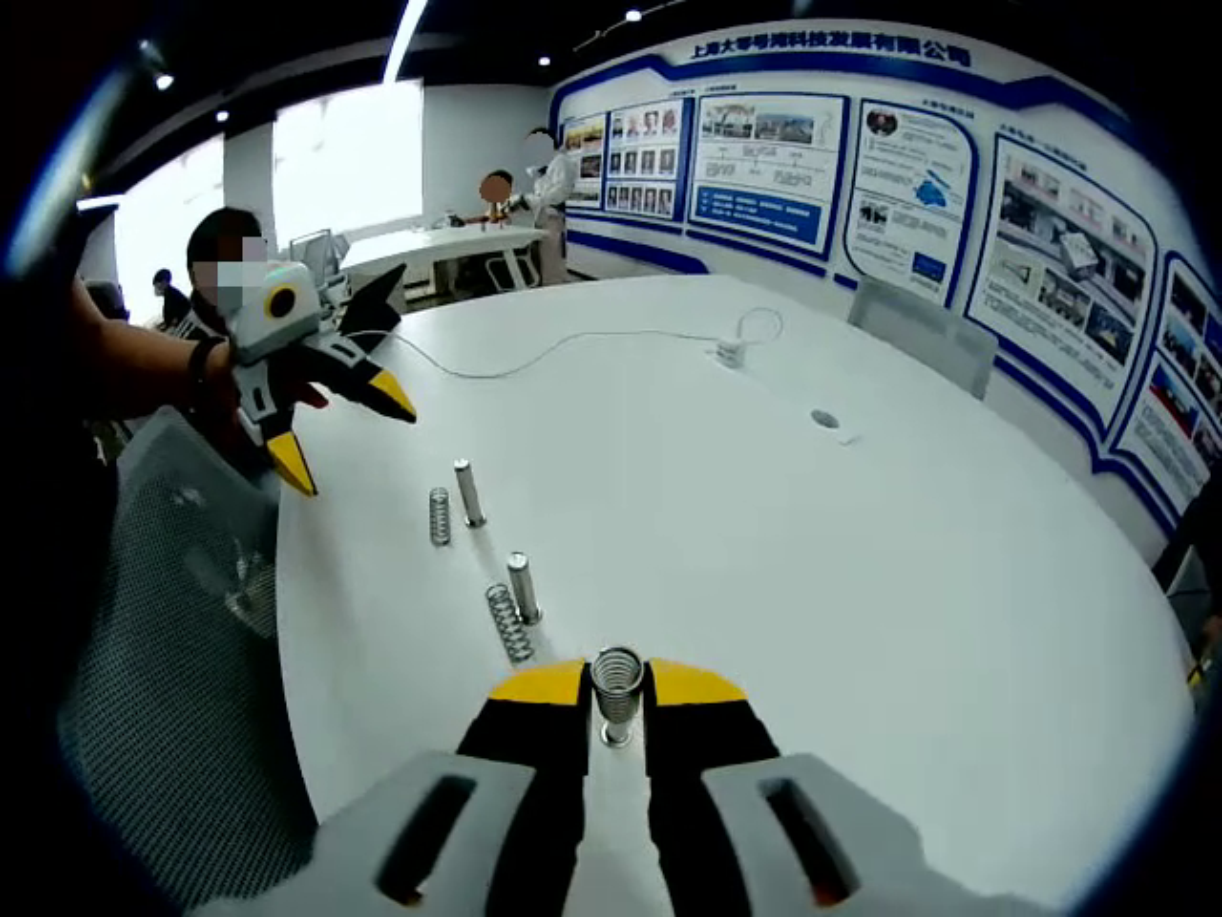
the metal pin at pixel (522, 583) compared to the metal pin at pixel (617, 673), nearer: the metal pin at pixel (617, 673)
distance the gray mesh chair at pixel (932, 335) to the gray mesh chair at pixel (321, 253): 3.397 m
